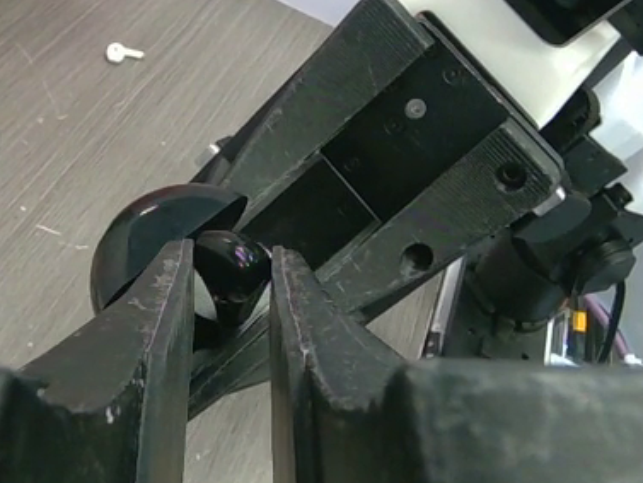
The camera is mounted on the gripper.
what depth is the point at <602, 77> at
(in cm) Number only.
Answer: 28.0
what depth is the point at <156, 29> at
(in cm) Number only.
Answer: 59.5
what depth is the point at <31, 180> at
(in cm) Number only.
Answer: 45.3
